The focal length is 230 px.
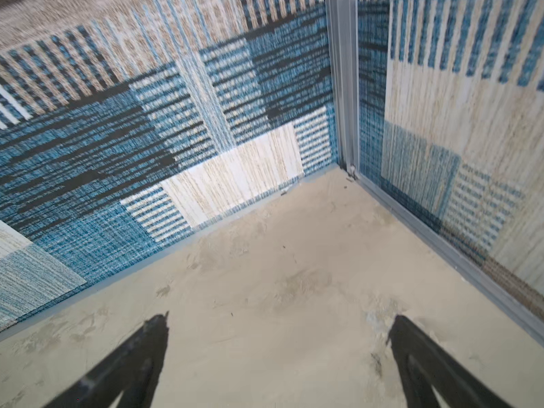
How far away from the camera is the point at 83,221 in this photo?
38.4cm

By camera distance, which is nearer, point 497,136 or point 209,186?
point 497,136

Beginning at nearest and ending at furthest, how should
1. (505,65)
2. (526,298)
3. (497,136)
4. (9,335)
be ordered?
1. (505,65)
2. (497,136)
3. (526,298)
4. (9,335)

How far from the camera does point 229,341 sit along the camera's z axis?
290 mm

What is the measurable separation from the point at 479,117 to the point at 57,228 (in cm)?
58.6

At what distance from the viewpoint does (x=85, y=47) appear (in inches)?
10.87

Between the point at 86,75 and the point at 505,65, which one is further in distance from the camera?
the point at 86,75

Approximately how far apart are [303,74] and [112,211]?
15.02 inches

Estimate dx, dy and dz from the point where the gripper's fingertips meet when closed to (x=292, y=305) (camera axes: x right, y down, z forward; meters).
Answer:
(0.024, 0.073, 0.203)

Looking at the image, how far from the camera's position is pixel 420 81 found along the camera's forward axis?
27.1 centimetres

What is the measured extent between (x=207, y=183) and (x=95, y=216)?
0.18m

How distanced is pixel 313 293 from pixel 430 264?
152 millimetres

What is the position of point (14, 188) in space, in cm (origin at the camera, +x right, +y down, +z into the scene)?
(-35.6, -2.0, 32.9)

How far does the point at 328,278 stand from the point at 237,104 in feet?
0.92

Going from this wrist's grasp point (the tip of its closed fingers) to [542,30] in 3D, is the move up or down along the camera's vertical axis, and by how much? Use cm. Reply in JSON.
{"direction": "up", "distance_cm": 17.0}

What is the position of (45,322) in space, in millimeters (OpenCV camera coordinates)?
(-376, 183, 395)

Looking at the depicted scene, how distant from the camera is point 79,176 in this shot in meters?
0.35

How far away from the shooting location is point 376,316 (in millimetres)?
263

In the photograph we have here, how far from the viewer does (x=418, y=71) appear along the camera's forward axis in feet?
0.88

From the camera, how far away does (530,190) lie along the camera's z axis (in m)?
0.21

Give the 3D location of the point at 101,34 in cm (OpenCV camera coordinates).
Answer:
(-20.1, -18.6, 27.5)

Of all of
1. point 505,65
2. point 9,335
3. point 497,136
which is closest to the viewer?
point 505,65

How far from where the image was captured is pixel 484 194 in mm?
255

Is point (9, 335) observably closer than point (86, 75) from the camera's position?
No

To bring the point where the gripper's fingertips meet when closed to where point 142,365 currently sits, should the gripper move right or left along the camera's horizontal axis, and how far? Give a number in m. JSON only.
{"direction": "left", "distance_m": 0.049}

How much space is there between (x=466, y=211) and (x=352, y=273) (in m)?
0.16

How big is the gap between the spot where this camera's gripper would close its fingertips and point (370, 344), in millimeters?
207
